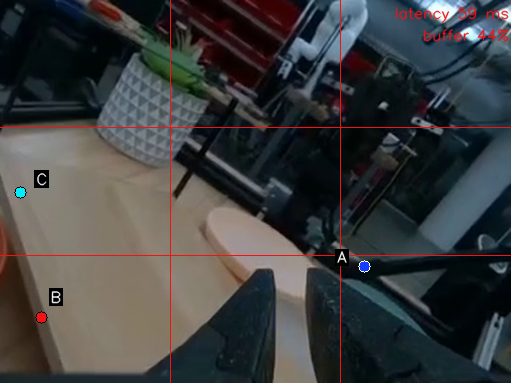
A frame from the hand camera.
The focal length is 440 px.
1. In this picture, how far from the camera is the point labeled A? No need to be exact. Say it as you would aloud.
Seven hundred sixty-nine millimetres
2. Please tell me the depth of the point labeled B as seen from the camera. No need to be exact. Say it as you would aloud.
Two hundred forty-one millimetres
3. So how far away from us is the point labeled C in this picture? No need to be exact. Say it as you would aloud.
Three hundred twenty-eight millimetres
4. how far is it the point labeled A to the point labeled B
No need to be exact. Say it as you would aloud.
Six hundred sixteen millimetres
